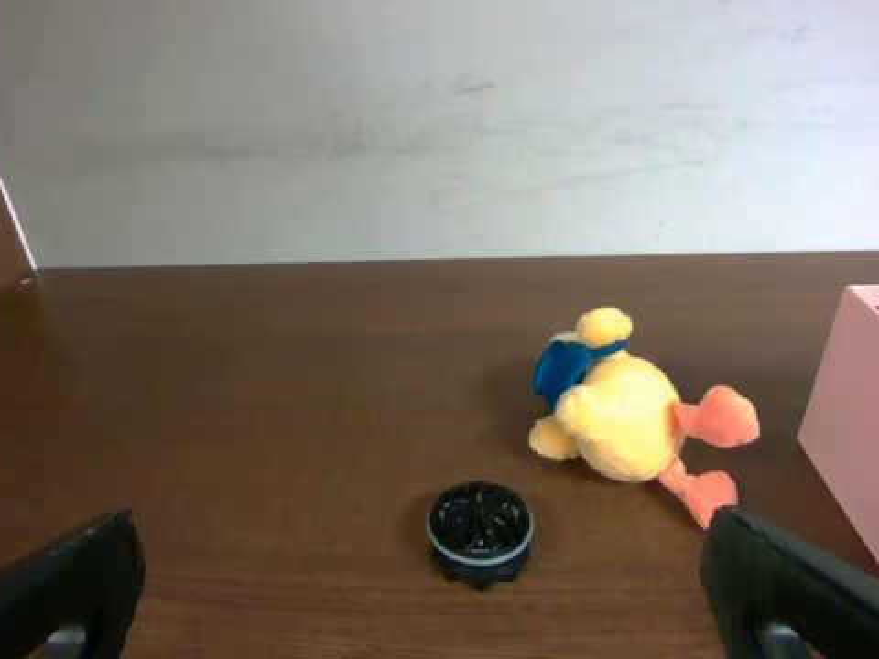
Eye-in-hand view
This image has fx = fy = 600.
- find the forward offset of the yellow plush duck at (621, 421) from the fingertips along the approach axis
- 7.2 in
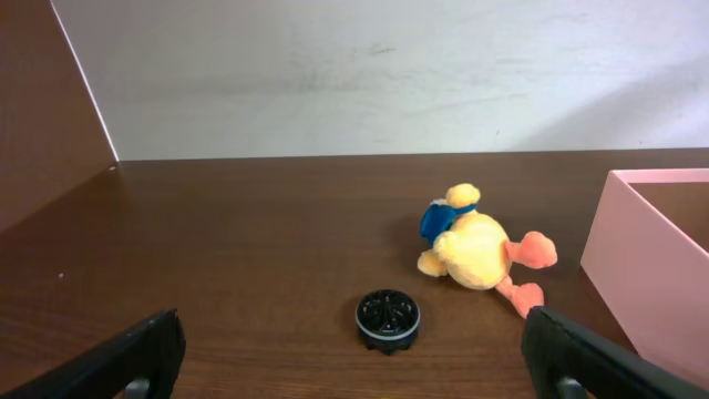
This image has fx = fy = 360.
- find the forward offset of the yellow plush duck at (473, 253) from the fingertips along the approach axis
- 7.2 in
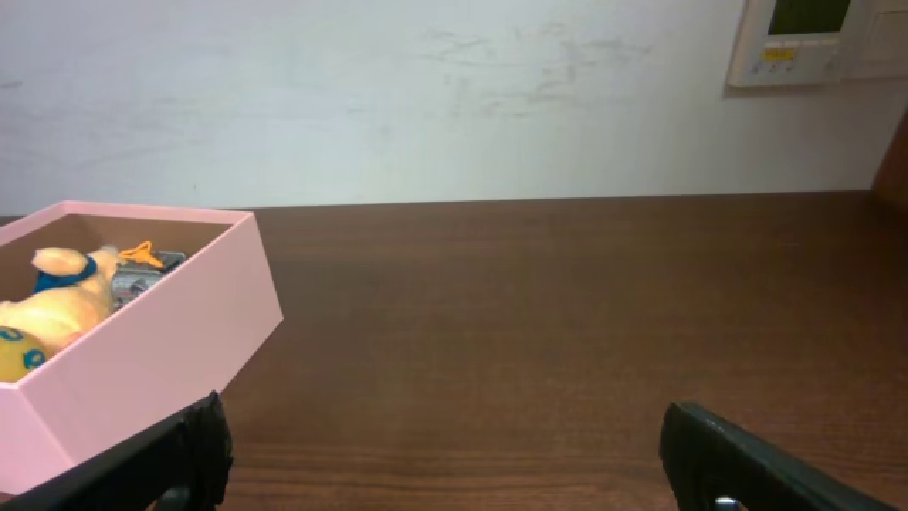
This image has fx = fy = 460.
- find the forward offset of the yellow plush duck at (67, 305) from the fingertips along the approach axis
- 8.3 in
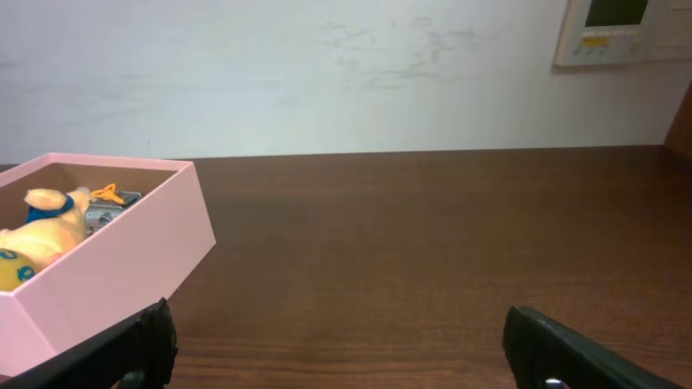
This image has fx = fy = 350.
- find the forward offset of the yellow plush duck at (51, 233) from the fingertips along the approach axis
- 8.3 in
